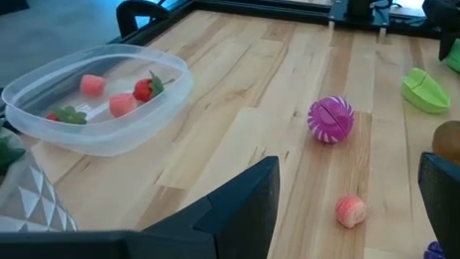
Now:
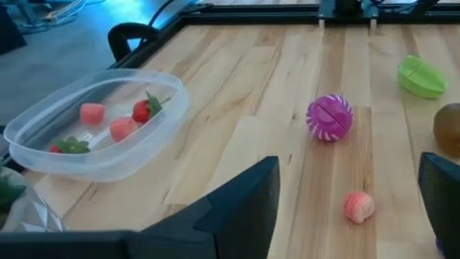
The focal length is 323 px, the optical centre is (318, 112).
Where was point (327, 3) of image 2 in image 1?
[339, 6]
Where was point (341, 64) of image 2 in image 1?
[347, 68]
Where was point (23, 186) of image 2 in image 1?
[22, 149]
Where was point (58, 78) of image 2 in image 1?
[57, 46]
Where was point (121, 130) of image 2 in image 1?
[121, 106]
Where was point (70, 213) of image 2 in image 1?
[62, 181]
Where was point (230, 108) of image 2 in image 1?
[232, 98]
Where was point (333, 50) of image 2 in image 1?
[340, 52]
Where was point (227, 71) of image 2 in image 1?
[232, 61]
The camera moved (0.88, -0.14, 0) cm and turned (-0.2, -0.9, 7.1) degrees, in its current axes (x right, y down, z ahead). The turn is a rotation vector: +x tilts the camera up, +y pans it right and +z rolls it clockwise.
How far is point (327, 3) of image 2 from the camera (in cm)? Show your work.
Same point in image 1: (339, 6)
Lens distortion: small
Corrected for the turn = (339, 6) rotated by (0.2, 0.9, -7.1) degrees = (331, 3)
Shift in x = 331 − 327 = 4 px, too small to triangulate
Depth by eye ≈ 72.3 cm
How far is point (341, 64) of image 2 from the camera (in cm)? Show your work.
Same point in image 1: (347, 68)
Lens distortion: small
Corrected for the turn = (347, 68) rotated by (0.2, 0.9, -7.1) degrees = (346, 63)
Shift in x = 346 − 341 = 5 px, too small to triangulate
Depth by eye ≈ 54.1 cm
